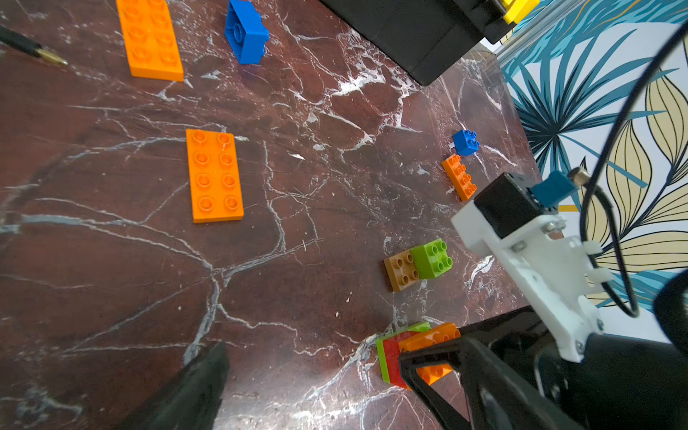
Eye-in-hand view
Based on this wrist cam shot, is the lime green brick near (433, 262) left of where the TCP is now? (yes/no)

No.

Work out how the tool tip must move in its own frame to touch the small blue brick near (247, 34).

Left by 7.9 centimetres, then up by 12.2 centimetres, then forward by 17.9 centimetres.

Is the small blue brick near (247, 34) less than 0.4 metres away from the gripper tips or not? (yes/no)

Yes.

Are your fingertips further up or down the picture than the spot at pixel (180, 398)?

Up.

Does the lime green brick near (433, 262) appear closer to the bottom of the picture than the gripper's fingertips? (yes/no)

No.

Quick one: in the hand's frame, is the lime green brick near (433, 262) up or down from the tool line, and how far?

Down by 6.2 centimetres.

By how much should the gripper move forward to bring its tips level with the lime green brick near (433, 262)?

13.5 centimetres.

